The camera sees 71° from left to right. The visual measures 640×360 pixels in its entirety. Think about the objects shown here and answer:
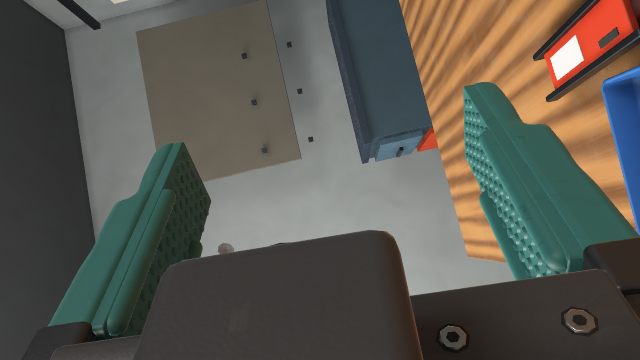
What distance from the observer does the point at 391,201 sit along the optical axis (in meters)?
3.252

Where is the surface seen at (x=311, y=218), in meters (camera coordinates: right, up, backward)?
(-0.062, -0.282, -3.280)

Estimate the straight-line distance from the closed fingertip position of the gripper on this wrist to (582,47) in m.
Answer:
0.416

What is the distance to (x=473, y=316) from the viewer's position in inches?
2.67

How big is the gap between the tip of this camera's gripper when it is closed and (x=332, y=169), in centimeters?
316.0

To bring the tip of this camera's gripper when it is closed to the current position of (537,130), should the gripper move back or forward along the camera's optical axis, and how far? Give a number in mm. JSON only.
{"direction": "back", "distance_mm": 42}

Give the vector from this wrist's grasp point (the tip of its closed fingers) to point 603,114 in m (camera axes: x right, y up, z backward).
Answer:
(0.304, 0.060, -0.326)

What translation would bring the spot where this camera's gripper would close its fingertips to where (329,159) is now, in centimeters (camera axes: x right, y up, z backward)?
(6.8, 14.1, -316.9)

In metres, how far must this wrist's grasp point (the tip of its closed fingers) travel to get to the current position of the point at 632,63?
0.406

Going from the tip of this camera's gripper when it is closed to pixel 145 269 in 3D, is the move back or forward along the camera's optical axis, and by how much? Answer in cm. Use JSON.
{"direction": "back", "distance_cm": 4.7}

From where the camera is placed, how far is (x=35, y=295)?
8.667 feet

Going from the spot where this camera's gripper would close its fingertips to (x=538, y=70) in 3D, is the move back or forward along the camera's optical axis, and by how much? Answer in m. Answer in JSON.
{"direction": "forward", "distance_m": 0.444}

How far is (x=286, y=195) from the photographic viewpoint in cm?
331.6

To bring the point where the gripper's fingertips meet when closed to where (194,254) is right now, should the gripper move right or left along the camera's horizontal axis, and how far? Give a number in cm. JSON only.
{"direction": "left", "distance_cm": 4.2}

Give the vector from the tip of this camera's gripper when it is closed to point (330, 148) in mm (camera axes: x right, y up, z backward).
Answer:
(76, 224, -3180)

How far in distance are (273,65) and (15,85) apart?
167.6 centimetres

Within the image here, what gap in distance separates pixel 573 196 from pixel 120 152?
146.85 inches

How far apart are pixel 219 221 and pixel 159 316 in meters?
3.370

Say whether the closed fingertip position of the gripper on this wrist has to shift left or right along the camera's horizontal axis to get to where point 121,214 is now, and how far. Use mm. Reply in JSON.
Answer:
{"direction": "left", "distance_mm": 58}

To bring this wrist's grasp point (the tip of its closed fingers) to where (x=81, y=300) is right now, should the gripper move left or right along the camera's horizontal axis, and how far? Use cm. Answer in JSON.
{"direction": "left", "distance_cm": 5.7}
